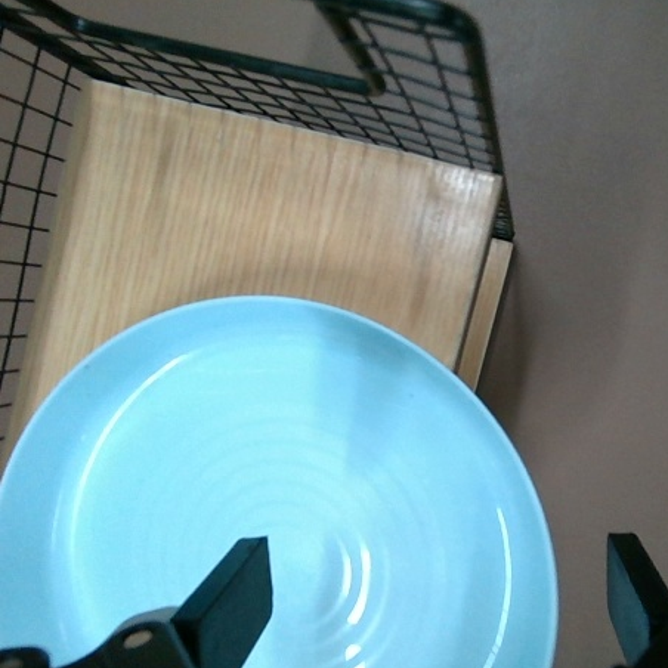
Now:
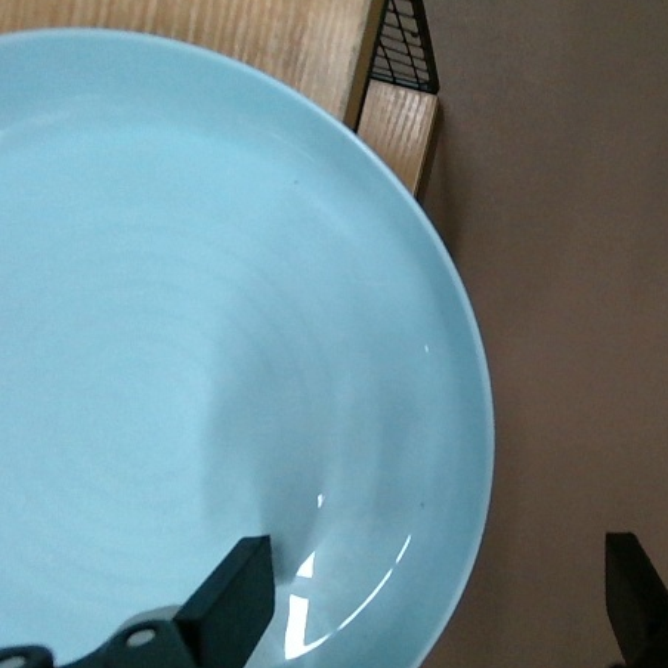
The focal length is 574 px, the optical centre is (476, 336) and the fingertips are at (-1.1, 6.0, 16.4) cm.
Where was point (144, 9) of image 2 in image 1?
[311, 260]
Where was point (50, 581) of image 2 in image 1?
out of view
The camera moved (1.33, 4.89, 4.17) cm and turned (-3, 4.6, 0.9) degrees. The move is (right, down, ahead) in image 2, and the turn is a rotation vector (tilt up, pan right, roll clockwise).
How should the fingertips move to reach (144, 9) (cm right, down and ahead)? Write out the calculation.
Same point in image 1: (311, 260)
Lens distortion: small
With the camera's turn undone = (311, 260) rotated by (3, -4.6, -0.9) degrees = (257, 230)
Disparity in y = 230 - 9 = 221 px
Pixels from centre = 230 - 336 = -106 px
Depth = (focal length * move down - pixels from centre * move ahead) / disparity = (574 * 4.89 - (-106) * 4.17) / 221 = (2806.86 - (-442.02)) / 221 = 3248.88 / 221 = 14.7 cm
Right of the camera ≈ -8.6 cm
Down from the camera ≈ -8.5 cm
From the fingertips = (right, down, depth) - fingertips = (-8.6, -8.5, 14.7) - (-1.1, 6.0, 16.4) = (-7.5, -14.5, -1.7) cm
Between the fingers? no
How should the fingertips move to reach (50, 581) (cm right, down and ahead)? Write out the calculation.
Same point in image 1: out of view, so can't triangulate
Depth by eye ≈ 14.8 cm
Right of the camera = (x - centre x) * depth / focal length = (50 - 476) * 14.8 / 574 = -11.0 cm
Down from the camera = (y - centre y) * depth / focal length = (581 - 336) * 14.8 / 574 = 6.3 cm
From the fingertips = (right, down, depth) - fingertips = (-11.0, 6.3, 14.8) - (-1.1, 6.0, 16.4) = (-9.9, 0.3, -1.6) cm
Between the fingers? no
